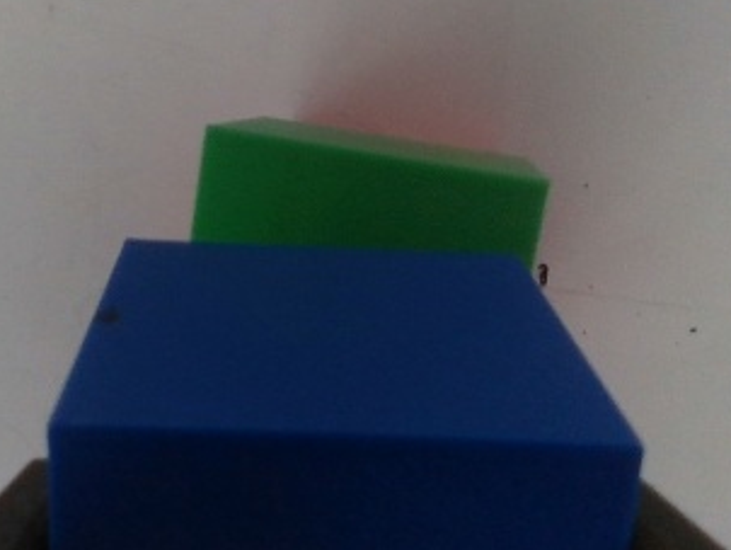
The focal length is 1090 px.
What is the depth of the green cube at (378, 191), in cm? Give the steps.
Actual size ≈ 5.9 cm
Opposite edges: (198, 177), (546, 205)
Size in pixels = sqrt((546 - 198)^2 + (205 - 177)^2) = 349 px
Distance from the camera = focal length * actual size / size in pixels = 1090 * 5.9 / 349 = 18.4 cm
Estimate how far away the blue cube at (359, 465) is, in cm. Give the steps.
Actual size ≈ 5.4 cm
Opposite edges: (49, 465), (640, 465)
Size in pixels = 640 - 49 = 591 px
Distance from the camera = focal length * actual size / size in pixels = 1090 * 5.4 / 591 = 10.0 cm
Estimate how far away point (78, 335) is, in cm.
25.9
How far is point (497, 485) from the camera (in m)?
0.102
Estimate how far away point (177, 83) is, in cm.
24.9
